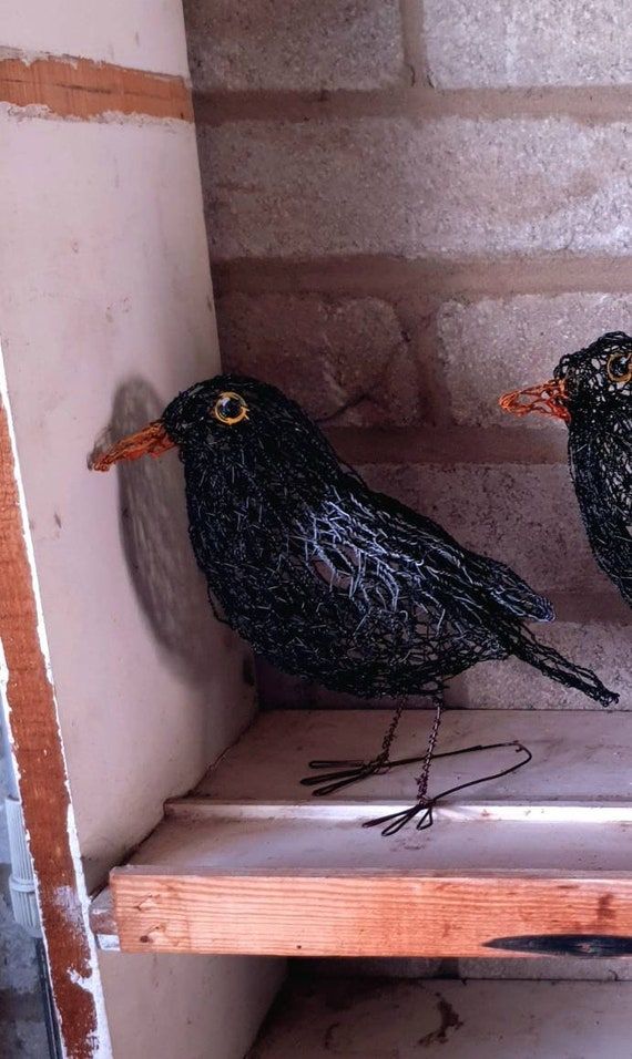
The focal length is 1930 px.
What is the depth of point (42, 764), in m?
0.792
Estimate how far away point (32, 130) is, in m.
0.764
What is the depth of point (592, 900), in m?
0.769
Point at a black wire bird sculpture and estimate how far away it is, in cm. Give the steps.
Position in the image: (337, 571)
Opposite edges: (164, 411), (528, 752)
Size in pixels = √((528 − 164)² + (752 − 411)²) = 499 px
Physical size ≈ 21.5 cm
Distance = focal length × physical size / size in pixels = 1930 × 21.5 / 499 = 83.2 cm
